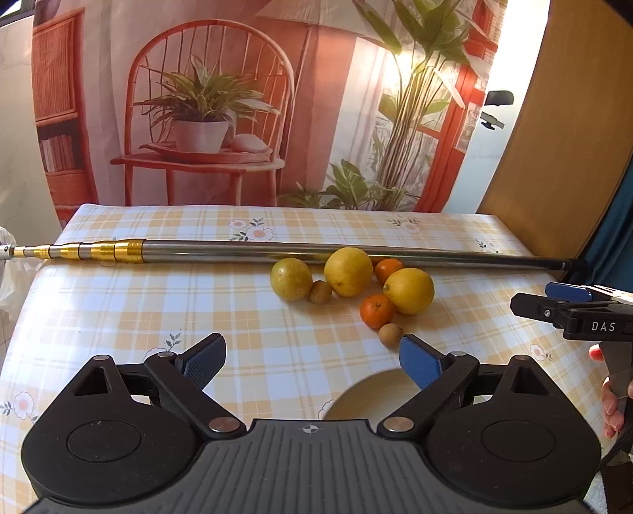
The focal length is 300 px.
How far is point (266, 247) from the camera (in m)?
0.355
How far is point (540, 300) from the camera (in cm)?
18.2
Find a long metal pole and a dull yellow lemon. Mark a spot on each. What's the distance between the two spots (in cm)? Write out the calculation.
Long metal pole: at (130, 250), depth ≈ 31.4 cm
Dull yellow lemon: at (291, 275), depth ≈ 30.9 cm
Offset across the image ≈ 20.2 cm
Depth offset = 31.4 - 30.9 = 0.5 cm
Total distance = √(offset across the image² + depth offset²) = √(20.2² + 0.5²) = 20.2 cm
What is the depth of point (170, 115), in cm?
57.7
